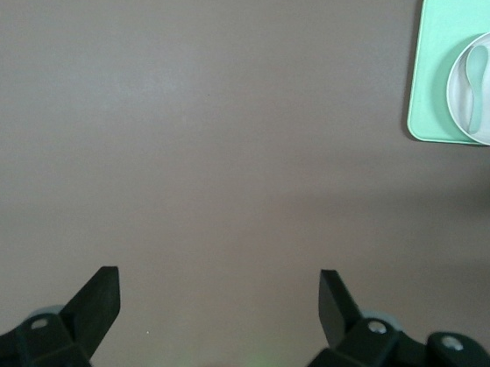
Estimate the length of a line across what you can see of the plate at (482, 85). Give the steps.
Actual size ≈ 18.5 cm
Edge pixels: (482, 35), (482, 144)
Size in the image = 144 - 35 = 109 px
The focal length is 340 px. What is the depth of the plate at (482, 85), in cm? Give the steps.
Depth = focal length * actual size / size in the image = 340 * 18.5 / 109 = 57.7 cm
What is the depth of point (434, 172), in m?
0.619
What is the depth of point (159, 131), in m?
0.620
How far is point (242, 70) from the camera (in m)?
0.602
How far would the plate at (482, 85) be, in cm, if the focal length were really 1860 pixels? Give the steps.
Depth = focal length * actual size / size in the image = 1860 * 18.5 / 109 = 315.7 cm
